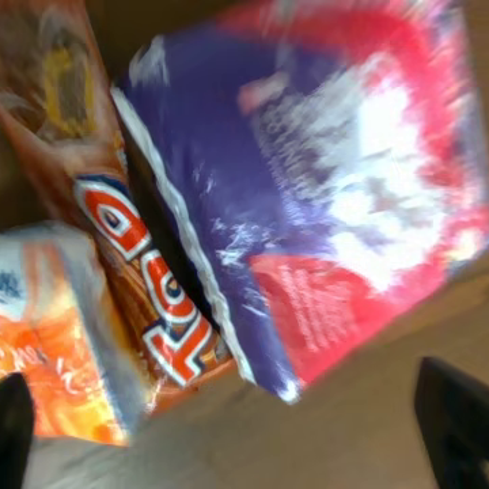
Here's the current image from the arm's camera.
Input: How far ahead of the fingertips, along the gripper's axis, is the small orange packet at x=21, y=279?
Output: around 5 cm
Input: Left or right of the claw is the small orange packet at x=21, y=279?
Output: left
